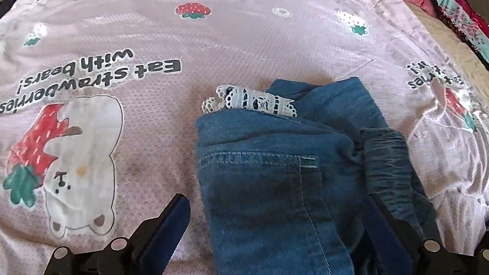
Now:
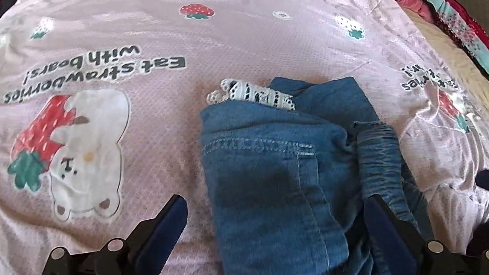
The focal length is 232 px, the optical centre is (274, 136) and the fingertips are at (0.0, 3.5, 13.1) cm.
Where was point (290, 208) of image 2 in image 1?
[292, 227]
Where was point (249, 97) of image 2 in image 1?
[246, 104]
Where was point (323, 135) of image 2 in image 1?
[327, 145]
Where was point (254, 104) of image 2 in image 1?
[253, 112]
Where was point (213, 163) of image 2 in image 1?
[209, 179]
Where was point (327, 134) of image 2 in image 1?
[331, 144]
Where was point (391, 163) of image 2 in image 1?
[401, 175]
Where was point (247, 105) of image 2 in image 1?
[245, 114]
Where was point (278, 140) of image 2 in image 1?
[278, 153]
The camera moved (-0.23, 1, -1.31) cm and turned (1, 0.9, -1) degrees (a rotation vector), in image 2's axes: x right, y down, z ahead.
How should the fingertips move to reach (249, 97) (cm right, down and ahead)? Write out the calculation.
In image 1: (246, 104)
Lens distortion: small
Without the rotation = (246, 104) rotated by (-1, -0.9, 1) degrees = (243, 108)
Disparity in y = 108 − 97 = 11 px
Pixels from centre = 108 − 136 = -28 px
Depth = (focal length × move down − pixels from centre × move ahead) ÷ disparity = (232 × 1 − (-28) × (-1.31)) ÷ 11 = (232 − 36.68) ÷ 11 = 195.32 ÷ 11 = 17.8 cm
Right of the camera = (x − centre x) × depth ÷ focal length = (249 − 274) × 17.8 ÷ 232 = -1.9 cm
Down from the camera = (y − centre y) × depth ÷ focal length = (97 − 136) × 17.8 ÷ 232 = -3.0 cm
From the fingertips = (right, down, depth) − fingertips = (-1.9, -3.0, 17.8) − (0.0, 3.5, 13.1) = (-1.9, -6.5, 4.7) cm
Is that point where the fingertips would close? no
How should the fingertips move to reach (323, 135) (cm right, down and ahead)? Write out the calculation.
In image 1: (327, 145)
Lens distortion: small
Without the rotation = (327, 145) rotated by (-1, -0.9, 1) degrees = (323, 150)
Disparity in y = 150 − 135 = 15 px
Pixels from centre = 150 − 136 = 14 px
Depth = (focal length × move down − pixels from centre × move ahead) ÷ disparity = (232 × 1 − 14 × (-1.31)) ÷ 15 = (232 − (-18.34)) ÷ 15 = 250.34 ÷ 15 = 16.7 cm
Right of the camera = (x − centre x) × depth ÷ focal length = (323 − 274) × 16.7 ÷ 232 = 3.5 cm
Down from the camera = (y − centre y) × depth ÷ focal length = (135 − 136) × 16.7 ÷ 232 = -0.1 cm
From the fingertips = (right, down, depth) − fingertips = (3.5, -0.1, 16.7) − (0.0, 3.5, 13.1) = (3.5, -3.6, 3.6) cm
Is that point where the fingertips would close? no
